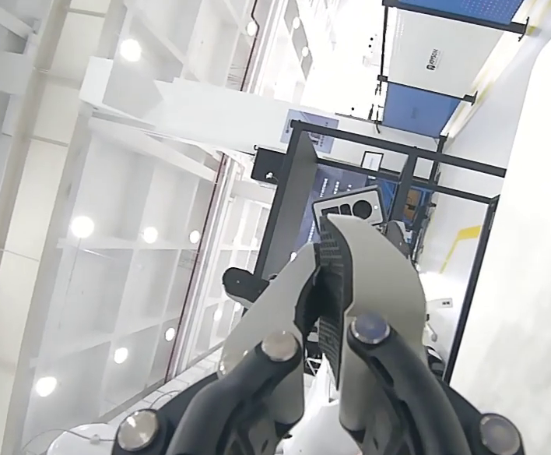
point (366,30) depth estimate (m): 5.02
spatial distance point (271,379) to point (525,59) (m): 2.50
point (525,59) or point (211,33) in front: point (525,59)
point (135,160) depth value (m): 3.79
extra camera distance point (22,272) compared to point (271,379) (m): 2.83
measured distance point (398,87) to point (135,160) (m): 2.52
